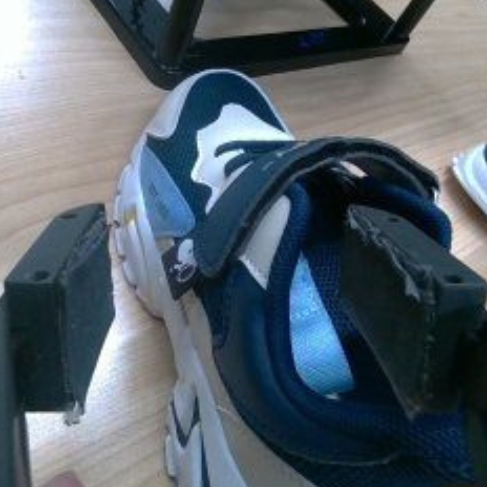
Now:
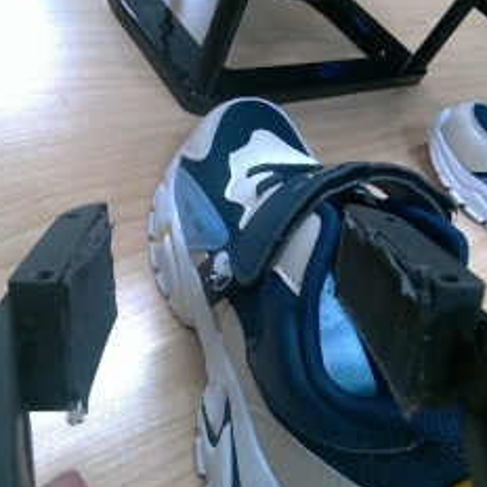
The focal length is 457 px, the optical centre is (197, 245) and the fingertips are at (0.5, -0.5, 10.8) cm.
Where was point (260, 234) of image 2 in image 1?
[226, 220]
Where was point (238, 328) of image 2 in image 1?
[204, 322]
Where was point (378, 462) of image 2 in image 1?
[353, 475]
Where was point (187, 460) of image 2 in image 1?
[158, 460]
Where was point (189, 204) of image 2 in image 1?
[154, 187]
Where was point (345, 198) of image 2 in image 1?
[319, 178]
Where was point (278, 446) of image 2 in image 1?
[247, 451]
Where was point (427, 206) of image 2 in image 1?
[407, 185]
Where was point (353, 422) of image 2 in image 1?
[325, 431]
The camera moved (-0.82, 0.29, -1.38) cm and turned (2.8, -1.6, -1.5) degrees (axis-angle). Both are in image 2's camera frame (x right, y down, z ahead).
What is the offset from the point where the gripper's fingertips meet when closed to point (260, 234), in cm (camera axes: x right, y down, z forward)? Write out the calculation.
Match in image 1: (226, 220)
Lens distortion: small
Corrected for the turn = (226, 220) rotated by (-2.8, 1.6, 1.5) degrees = (239, 243)
Shift in x = 239 - 260 = -21 px
Pixels from centre = 239 - 197 = 42 px
Depth = (focal length · move right - pixels from centre · move ahead) / shift = (457 · (-0.82) - 42 · (-1.38)) / (-21) = (-374.74 - (-57.96)) / (-21) = -316.78 / (-21) = 15.1 cm
Right of the camera = (x - centre x) · depth / focal length = (260 - 197) · 15.1 / 457 = 2.1 cm
Down from the camera = (y - centre y) · depth / focal length = (234 - 245) · 15.1 / 457 = -0.4 cm
From the fingertips = (right, down, depth) - fingertips = (2.1, -0.4, 15.1) - (0.5, -0.5, 10.8) = (1.6, 0.1, 4.3) cm
Would the fingertips close on that exact spot? no
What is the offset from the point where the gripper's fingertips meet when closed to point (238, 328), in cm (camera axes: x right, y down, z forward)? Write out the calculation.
Match in image 1: (204, 322)
Lens distortion: small
Corrected for the turn = (204, 322) rotated by (-2.8, 1.6, 1.5) degrees = (215, 346)
Shift in x = 215 - 238 = -23 px
Pixels from centre = 215 - 197 = 18 px
Depth = (focal length · move right - pixels from centre · move ahead) / shift = (457 · (-0.82) - 18 · (-1.38)) / (-23) = (-374.74 - (-24.84)) / (-23) = -349.9 / (-23) = 15.2 cm
Right of the camera = (x - centre x) · depth / focal length = (238 - 197) · 15.2 / 457 = 1.4 cm
Down from the camera = (y - centre y) · depth / focal length = (328 - 245) · 15.2 / 457 = 2.8 cm
From the fingertips = (right, down, depth) - fingertips = (1.4, 2.8, 15.2) - (0.5, -0.5, 10.8) = (0.9, 3.3, 4.4) cm
Would the fingertips close on that exact spot? no
